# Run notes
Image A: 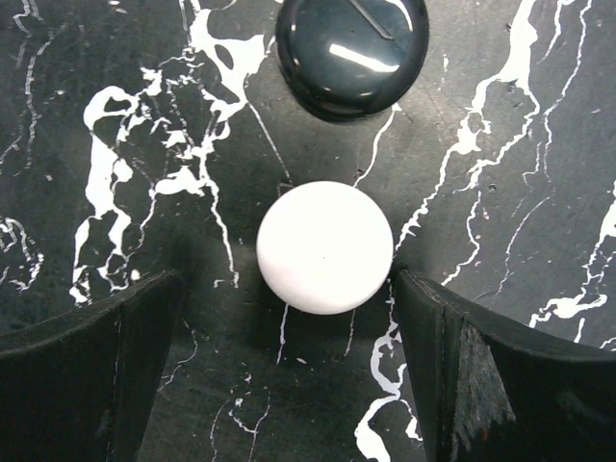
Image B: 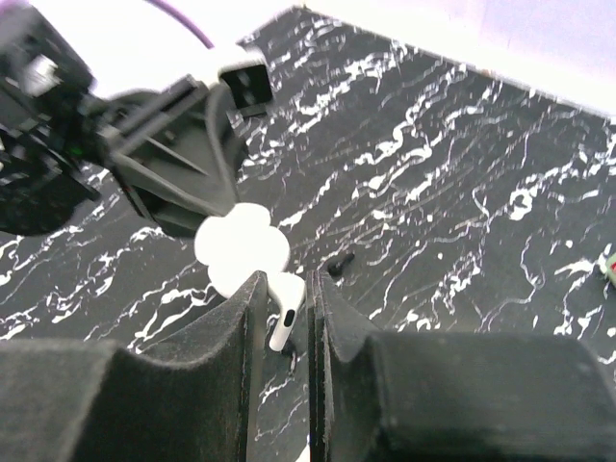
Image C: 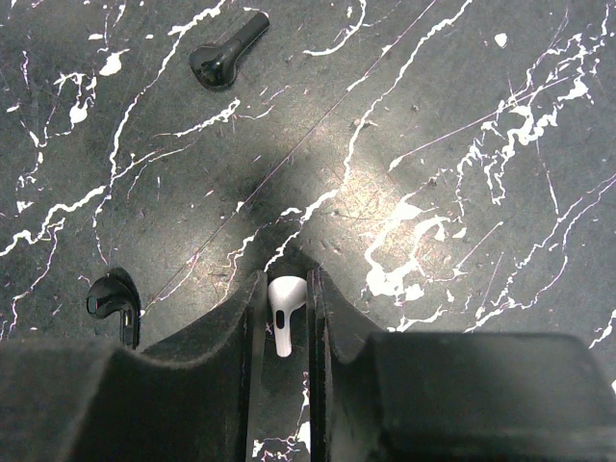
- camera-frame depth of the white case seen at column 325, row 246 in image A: 13 cm.
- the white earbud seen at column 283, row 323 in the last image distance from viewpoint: 15 cm.
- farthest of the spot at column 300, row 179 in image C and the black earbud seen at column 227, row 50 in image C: The spot at column 300, row 179 in image C.
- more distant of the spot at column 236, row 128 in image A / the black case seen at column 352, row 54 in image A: The spot at column 236, row 128 in image A.
